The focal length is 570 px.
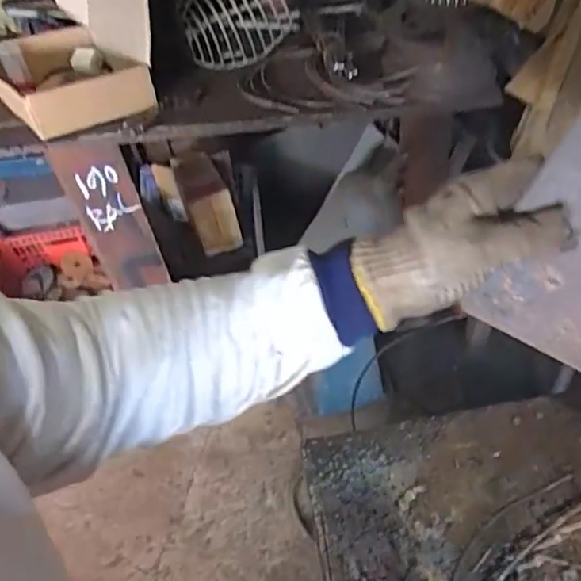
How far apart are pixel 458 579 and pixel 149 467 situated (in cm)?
118.2

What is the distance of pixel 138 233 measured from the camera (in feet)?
4.131

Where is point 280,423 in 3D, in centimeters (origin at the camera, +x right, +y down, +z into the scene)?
(-2.0, 35.7, 150.9)

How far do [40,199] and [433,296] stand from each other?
4.778ft

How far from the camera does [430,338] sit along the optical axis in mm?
1555

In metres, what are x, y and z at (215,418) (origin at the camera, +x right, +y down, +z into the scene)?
(-0.048, 0.086, 0.387)

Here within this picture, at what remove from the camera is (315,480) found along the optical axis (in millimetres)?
475

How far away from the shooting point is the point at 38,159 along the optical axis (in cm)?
158.4

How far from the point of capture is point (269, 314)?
37.2 cm

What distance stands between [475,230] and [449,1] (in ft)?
2.615

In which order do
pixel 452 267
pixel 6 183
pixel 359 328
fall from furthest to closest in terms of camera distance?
1. pixel 6 183
2. pixel 359 328
3. pixel 452 267

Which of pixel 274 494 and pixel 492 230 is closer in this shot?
pixel 492 230

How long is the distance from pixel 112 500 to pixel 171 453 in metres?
0.169

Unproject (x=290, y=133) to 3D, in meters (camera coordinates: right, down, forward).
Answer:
(0.013, -0.458, 1.762)

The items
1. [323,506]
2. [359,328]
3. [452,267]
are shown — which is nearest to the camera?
[452,267]

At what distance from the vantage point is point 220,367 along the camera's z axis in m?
0.370

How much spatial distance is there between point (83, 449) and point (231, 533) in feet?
3.580

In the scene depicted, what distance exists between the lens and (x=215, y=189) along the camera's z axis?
1.574 metres

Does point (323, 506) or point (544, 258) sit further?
point (323, 506)

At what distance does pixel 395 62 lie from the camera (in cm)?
118.3

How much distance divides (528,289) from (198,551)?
1.181 metres

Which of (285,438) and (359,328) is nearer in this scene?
(359,328)

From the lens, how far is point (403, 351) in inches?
62.56
